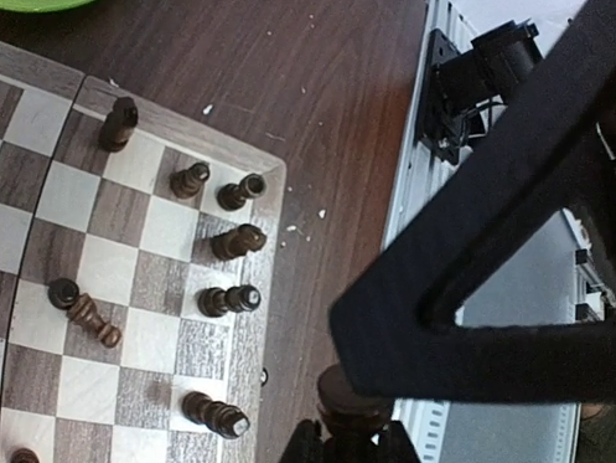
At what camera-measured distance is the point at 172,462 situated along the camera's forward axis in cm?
19.3

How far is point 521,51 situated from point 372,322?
407mm

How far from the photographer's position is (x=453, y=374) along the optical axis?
0.170 feet

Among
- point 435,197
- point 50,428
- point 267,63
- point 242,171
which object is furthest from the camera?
point 267,63

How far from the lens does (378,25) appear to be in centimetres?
42.7

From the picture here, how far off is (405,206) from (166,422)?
284 millimetres

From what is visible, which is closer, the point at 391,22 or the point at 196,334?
the point at 196,334

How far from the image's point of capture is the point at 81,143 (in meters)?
0.196

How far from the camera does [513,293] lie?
0.490m

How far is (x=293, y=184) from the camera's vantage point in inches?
12.24

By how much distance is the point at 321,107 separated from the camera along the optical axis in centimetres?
34.5

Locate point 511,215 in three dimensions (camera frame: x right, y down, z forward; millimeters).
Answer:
(27, -2, 52)

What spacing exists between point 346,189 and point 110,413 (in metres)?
0.244

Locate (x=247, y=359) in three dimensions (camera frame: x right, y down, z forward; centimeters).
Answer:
(-3.6, 7.4, 23.4)

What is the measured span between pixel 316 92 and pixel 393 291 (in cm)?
31.4

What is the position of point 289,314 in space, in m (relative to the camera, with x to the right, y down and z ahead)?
(-0.013, 0.058, 0.287)

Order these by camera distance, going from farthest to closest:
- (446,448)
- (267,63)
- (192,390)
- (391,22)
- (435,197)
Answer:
(391,22)
(446,448)
(267,63)
(192,390)
(435,197)

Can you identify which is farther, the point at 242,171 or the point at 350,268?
the point at 350,268

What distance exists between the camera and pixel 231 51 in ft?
0.978

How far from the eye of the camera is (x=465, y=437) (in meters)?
0.375

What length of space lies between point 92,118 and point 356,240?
22.0cm

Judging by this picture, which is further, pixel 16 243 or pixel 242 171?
pixel 242 171

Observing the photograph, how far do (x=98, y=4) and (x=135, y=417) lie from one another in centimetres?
25.8
